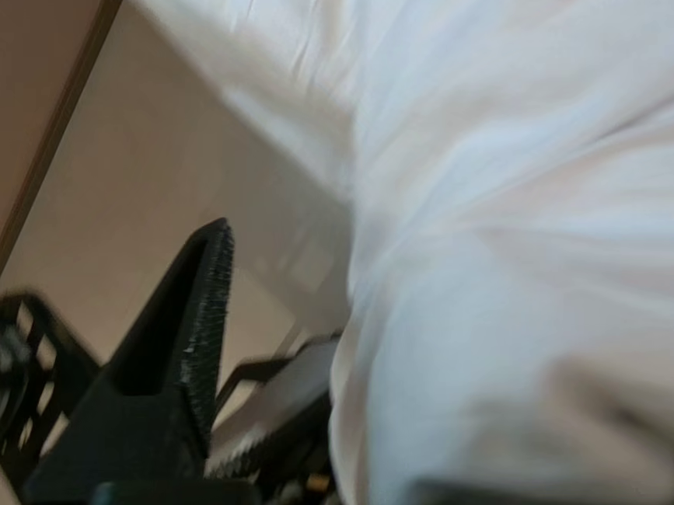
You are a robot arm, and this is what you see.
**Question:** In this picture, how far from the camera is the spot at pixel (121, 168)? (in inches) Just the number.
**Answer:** 49.6

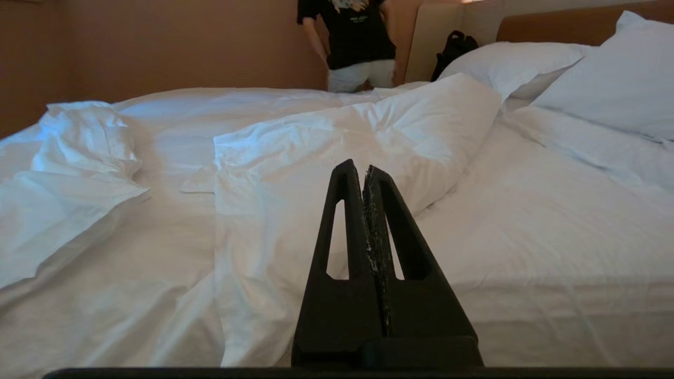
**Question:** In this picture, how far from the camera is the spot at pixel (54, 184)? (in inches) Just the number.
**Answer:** 21.1

